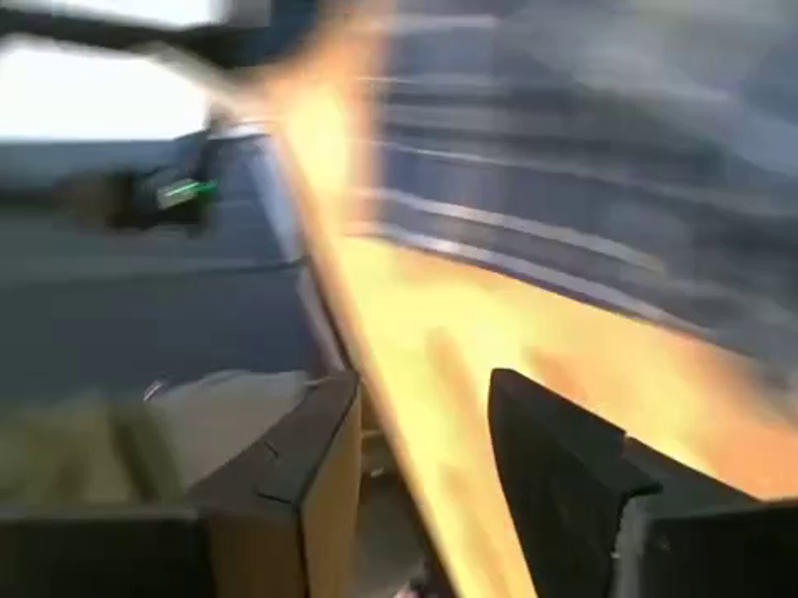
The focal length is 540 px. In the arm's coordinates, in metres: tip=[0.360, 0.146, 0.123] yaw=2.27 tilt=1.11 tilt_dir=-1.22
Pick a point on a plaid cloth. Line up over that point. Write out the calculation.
Plaid cloth: at (639, 148)
Spot straight below the gripper: (751, 355)
Error right in the image: about -0.036 m
Error up in the image: about 0.069 m
Image right, in the arm's axes = (cos(yaw), sin(yaw)) = (cos(2.27), sin(2.27)) = (-0.644, 0.765)
Image up, in the arm's axes = (-sin(yaw), cos(yaw)) = (-0.765, -0.644)
Move = error right * image right + error up * image up = -0.036 * (-0.644, 0.765) + 0.069 * (-0.765, -0.644) = (-0.030, -0.072) m
New position = tip + move = (0.360, 0.146) + (-0.030, -0.072) = (0.330, 0.074) m
Distance to move = sqrt((-0.030)^2 + (-0.072)^2) = 0.078 m
Lined up before the move (within 0.02 m)? 0.078 >= 0.02, so no
